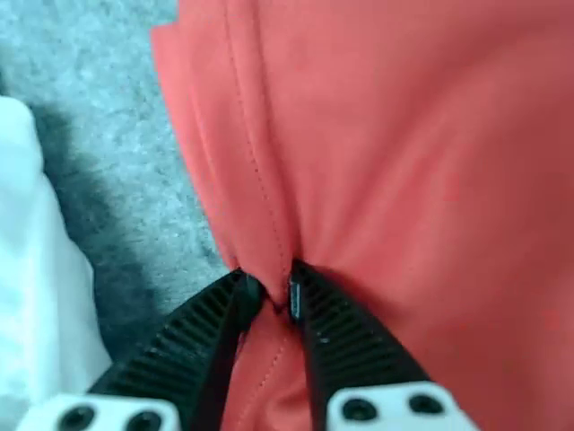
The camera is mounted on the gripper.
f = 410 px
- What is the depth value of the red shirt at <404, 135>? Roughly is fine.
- Estimated at 0.12 m.
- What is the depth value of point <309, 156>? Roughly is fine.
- Estimated at 0.12 m.
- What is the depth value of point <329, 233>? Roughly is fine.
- Estimated at 0.13 m.
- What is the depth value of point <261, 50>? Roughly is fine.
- Estimated at 0.12 m.
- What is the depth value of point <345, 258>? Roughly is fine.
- Estimated at 0.13 m.
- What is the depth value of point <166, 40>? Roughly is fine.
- Estimated at 0.12 m.
